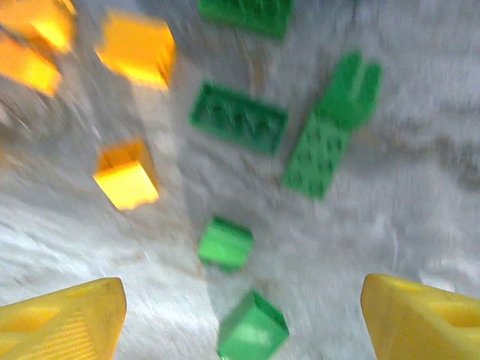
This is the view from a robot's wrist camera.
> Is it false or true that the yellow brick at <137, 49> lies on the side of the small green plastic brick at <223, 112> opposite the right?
True.
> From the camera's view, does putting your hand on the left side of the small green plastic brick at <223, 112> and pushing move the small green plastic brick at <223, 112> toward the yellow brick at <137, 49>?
No.
